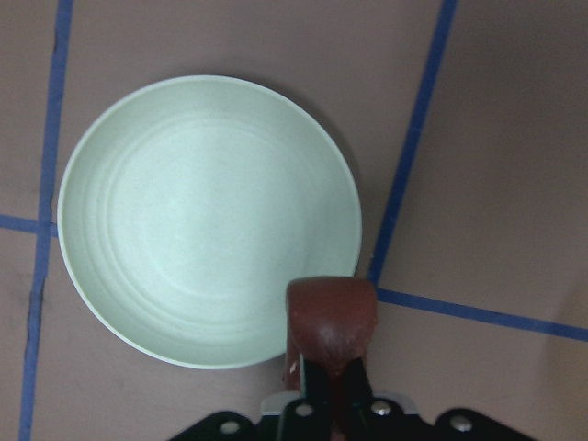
estimated depth of point (158, 128)	285 mm
depth to point (435, 187)	300 mm
line length point (435, 187) to point (180, 197)	180 mm
3D dist point (457, 287) to point (405, 357)	68 mm
